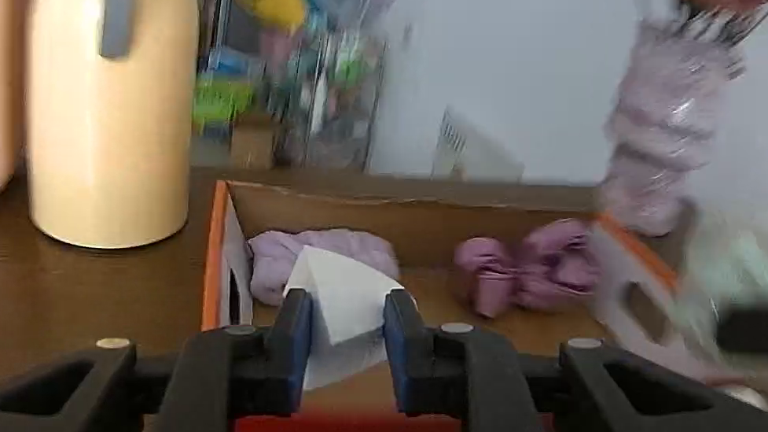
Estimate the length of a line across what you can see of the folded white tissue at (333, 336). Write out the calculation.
Physical span ≈ 3.6 cm
Endpoints: (323, 387), (349, 258)
Span in the image = sqrt((349 - 323)^2 + (387 - 258)^2) = 132 px
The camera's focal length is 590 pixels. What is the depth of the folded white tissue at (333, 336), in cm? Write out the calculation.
Depth = focal length * physical span / span in the image = 590 * 3.6 / 132 = 16.1 cm
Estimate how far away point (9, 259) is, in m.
0.389
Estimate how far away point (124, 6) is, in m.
0.344
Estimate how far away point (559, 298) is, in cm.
43.2
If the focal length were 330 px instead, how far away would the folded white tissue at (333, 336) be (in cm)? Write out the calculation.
Depth = focal length * physical span / span in the image = 330 * 3.6 / 132 = 9.0 cm
